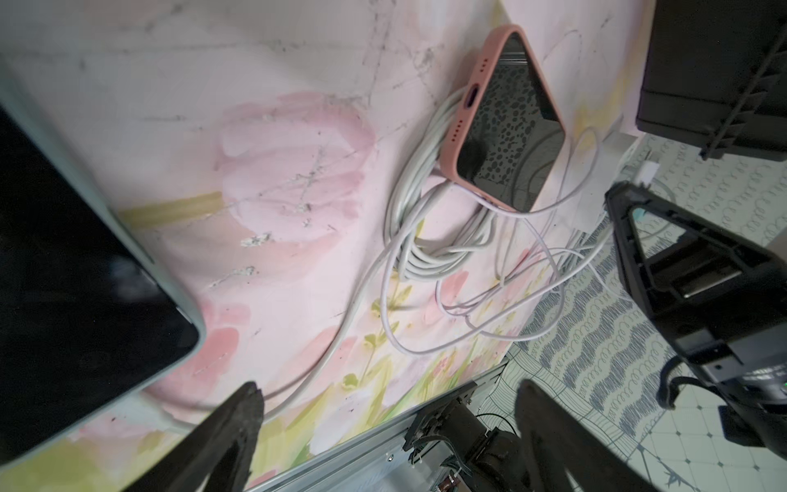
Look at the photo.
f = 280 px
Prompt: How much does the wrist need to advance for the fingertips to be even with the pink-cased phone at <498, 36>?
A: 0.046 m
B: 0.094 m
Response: B

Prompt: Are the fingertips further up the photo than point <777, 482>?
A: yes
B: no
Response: A

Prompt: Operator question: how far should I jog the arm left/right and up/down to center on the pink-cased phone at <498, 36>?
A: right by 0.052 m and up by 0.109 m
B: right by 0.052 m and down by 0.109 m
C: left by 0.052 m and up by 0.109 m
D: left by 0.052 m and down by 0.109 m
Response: A

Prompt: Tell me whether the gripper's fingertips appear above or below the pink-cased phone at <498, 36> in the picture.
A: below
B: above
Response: A

